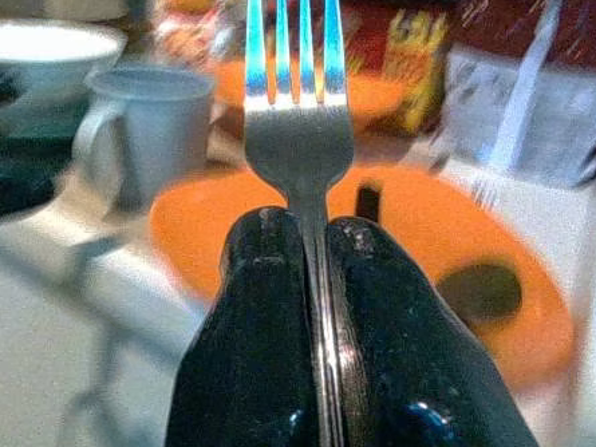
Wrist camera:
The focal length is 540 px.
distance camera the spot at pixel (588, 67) About 0.431 m from the camera.
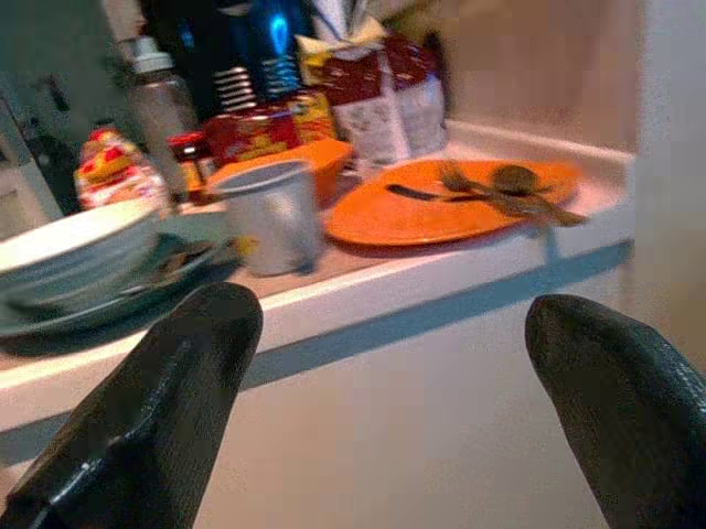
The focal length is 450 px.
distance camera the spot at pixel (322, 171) About 0.479 m from the camera.
